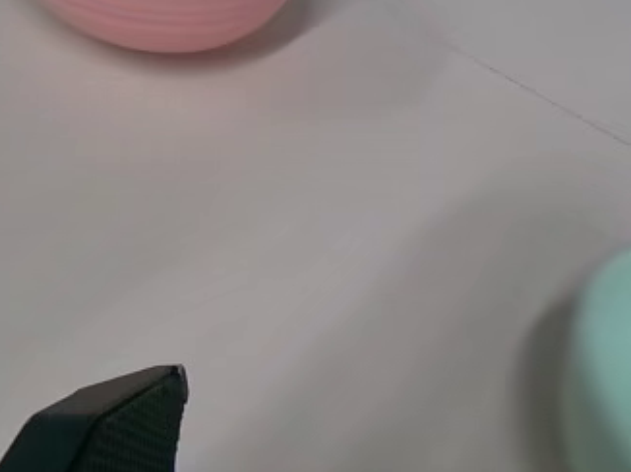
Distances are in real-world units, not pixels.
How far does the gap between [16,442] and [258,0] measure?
0.25 metres

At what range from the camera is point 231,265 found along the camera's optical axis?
0.26 meters

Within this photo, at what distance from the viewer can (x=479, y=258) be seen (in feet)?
0.93

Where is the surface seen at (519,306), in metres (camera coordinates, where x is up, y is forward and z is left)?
(-0.025, 0.270, -0.074)

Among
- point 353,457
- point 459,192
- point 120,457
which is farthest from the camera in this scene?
point 459,192

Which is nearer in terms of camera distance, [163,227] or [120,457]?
[120,457]

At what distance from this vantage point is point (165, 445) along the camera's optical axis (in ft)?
0.30

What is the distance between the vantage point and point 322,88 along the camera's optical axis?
13.17 inches

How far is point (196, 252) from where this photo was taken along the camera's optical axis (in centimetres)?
26.5

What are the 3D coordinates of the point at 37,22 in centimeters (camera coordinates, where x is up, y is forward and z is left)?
(8.6, 32.4, 11.1)

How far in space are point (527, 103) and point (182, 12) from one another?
0.17 metres

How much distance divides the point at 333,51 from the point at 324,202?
0.309ft

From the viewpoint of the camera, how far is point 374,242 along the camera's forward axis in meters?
0.28

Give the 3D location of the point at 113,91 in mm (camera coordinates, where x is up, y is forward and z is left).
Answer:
(55, 307, 78)

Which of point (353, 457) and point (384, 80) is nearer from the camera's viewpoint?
point (353, 457)

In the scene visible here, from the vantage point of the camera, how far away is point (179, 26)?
29.4 centimetres

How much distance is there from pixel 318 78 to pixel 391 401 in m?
0.16

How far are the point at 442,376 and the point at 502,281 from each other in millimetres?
53

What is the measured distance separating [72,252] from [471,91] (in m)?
0.20

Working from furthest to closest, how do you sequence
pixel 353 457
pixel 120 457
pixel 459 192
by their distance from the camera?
1. pixel 459 192
2. pixel 353 457
3. pixel 120 457

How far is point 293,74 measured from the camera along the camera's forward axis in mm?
336

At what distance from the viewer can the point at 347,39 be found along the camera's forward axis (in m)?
0.36

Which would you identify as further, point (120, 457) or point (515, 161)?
point (515, 161)
